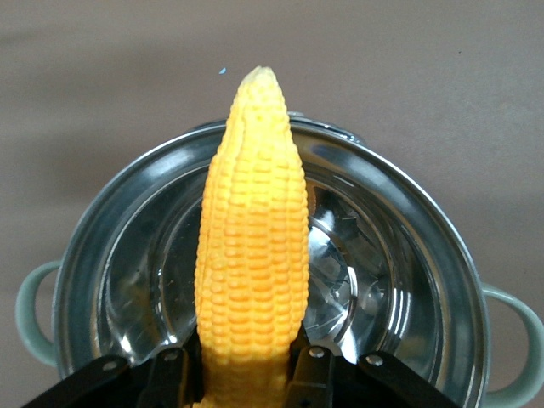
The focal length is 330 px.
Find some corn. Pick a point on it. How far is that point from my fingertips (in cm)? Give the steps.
Where the fingertips would meet: pixel (252, 325), depth ≈ 16.4 cm
Corn: pixel (252, 255), depth ≈ 11.9 cm
Forward = object depth − fingertip depth = 11.9 − 16.4 = -4.5 cm
Right of the fingertips ≈ 0.3 cm
Down from the fingertips ≈ -4.2 cm
Distance = √(forward² + right² + down²) = √((-4.5)² + 0.3² + (-4.2)²) = 6.2 cm
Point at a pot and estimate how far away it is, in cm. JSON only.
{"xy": [397, 288], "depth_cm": 21.1}
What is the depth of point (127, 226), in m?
0.188
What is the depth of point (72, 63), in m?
0.315
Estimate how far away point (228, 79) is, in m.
0.298
